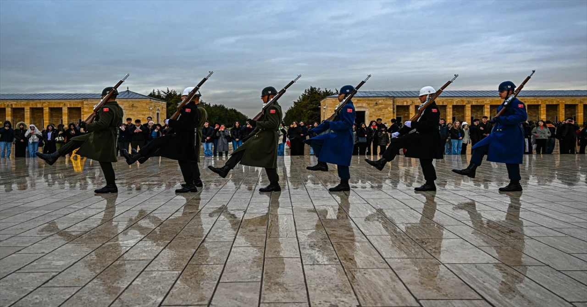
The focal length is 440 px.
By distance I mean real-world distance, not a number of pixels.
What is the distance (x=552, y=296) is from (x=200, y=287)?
7.57 ft

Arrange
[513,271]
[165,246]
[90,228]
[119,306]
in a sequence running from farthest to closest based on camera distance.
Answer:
[90,228] > [165,246] > [513,271] > [119,306]

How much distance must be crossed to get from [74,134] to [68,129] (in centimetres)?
73

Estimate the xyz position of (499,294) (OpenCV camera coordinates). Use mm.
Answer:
(1337, 920, 2879)

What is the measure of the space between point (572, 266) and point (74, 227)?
4.93m

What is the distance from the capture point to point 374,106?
158 feet

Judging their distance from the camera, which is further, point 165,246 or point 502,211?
point 502,211

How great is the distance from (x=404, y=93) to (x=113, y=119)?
156ft

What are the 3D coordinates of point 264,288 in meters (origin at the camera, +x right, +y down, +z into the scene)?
(-0.20, 0.92, 2.99)

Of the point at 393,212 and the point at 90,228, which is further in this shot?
the point at 393,212

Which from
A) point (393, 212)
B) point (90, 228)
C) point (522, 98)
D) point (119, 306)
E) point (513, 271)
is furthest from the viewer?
point (522, 98)

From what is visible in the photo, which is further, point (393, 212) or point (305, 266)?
point (393, 212)

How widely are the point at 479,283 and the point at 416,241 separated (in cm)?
122

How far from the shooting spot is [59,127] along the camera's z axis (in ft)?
68.1

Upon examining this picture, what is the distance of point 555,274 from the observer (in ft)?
10.8

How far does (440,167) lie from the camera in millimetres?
12938

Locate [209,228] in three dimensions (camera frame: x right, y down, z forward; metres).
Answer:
(-0.93, 0.83, 4.91)

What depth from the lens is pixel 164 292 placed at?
115 inches

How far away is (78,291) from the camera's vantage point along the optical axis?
2977 millimetres

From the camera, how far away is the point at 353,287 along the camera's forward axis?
302 cm

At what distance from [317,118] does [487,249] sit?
6013 centimetres

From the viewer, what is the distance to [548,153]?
69.7 feet

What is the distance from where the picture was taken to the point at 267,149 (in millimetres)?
7871
